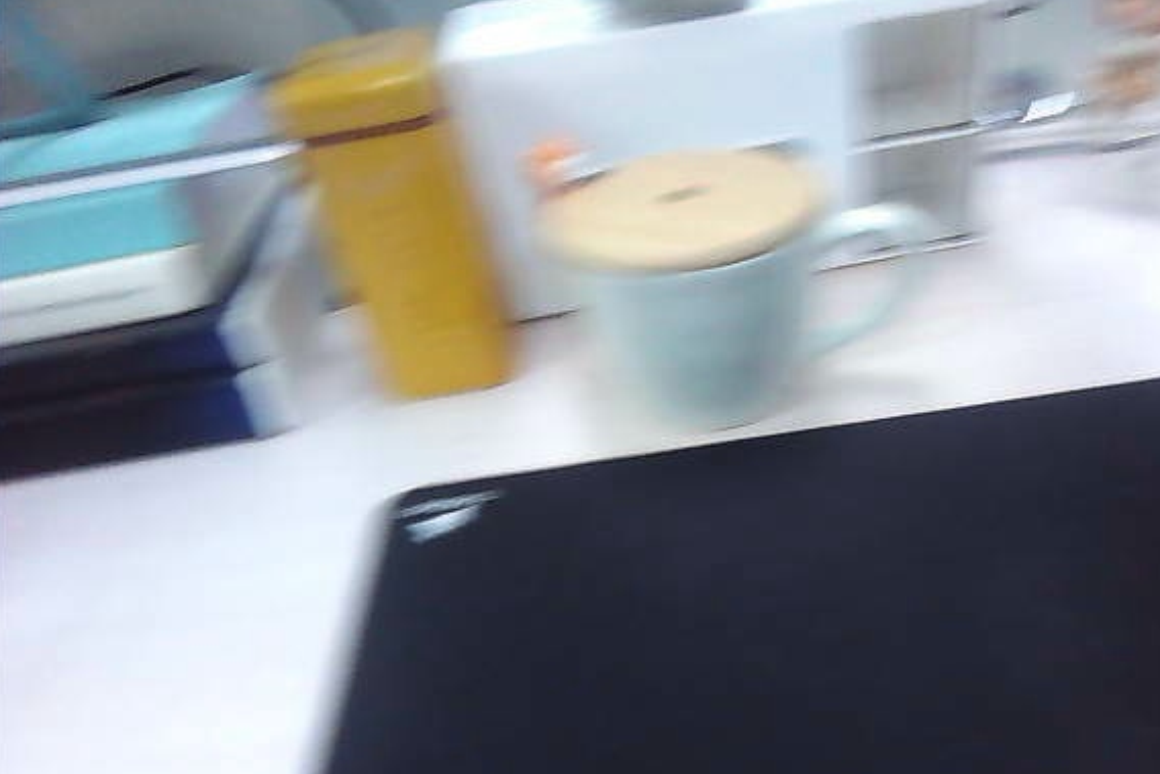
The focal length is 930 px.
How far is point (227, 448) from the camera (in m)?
0.40
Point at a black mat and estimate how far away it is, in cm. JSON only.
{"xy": [850, 668], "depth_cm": 25.0}
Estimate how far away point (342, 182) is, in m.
0.34
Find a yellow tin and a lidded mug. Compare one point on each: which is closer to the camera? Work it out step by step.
Yellow tin: pixel (393, 209), depth ≈ 34.4 cm
Lidded mug: pixel (699, 282), depth ≈ 30.1 cm
Compare the depths: 30.1 < 34.4
Answer: lidded mug
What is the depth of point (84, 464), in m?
0.39
